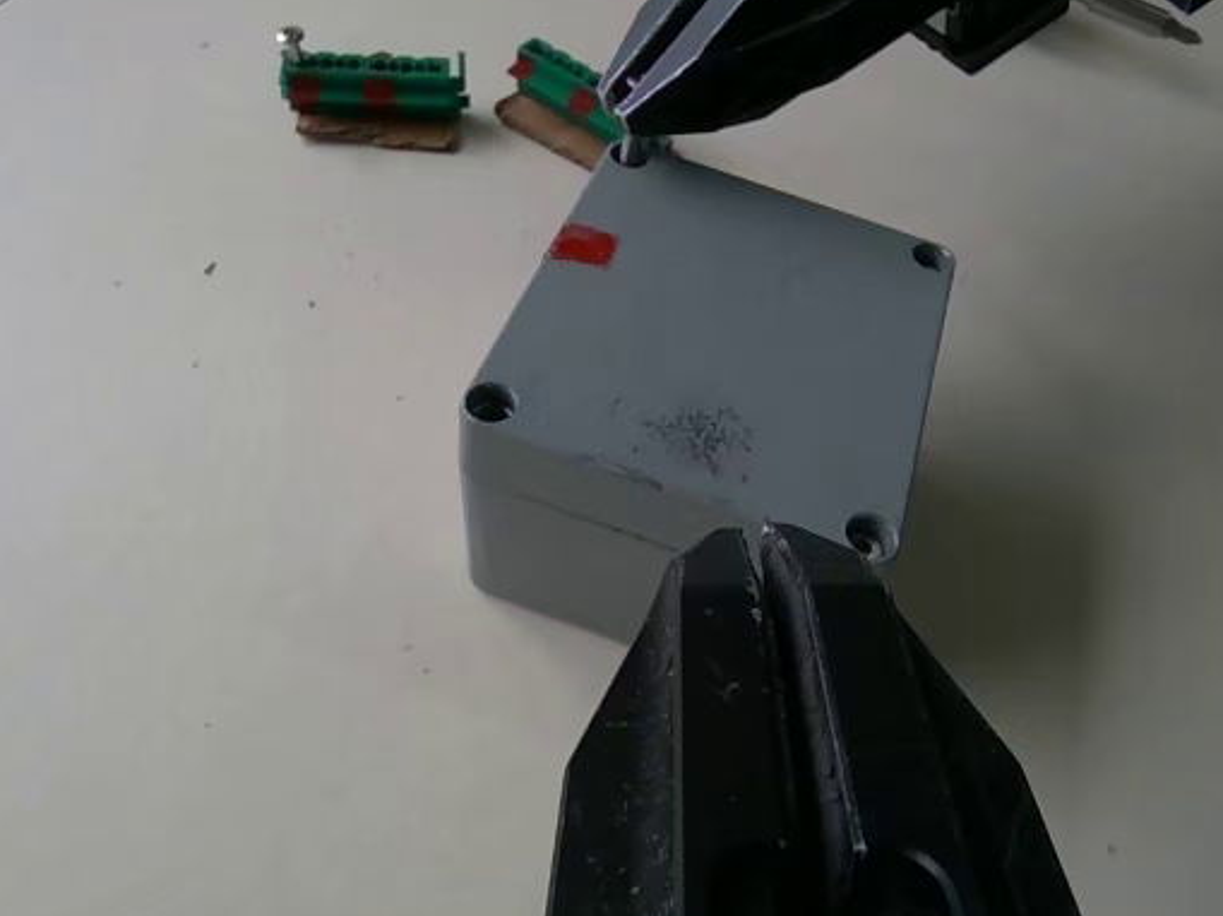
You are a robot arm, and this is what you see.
To grasp the lid, the gripper must open about 0.071 m.
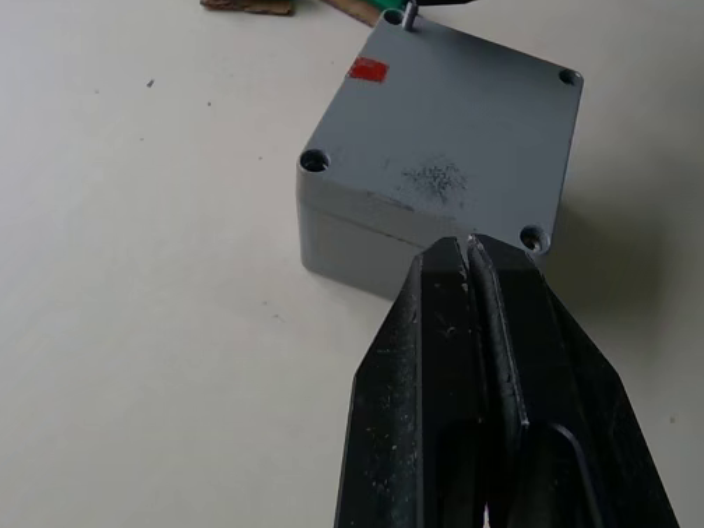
To grasp the flat grey lid, the gripper must open about 0.071 m.
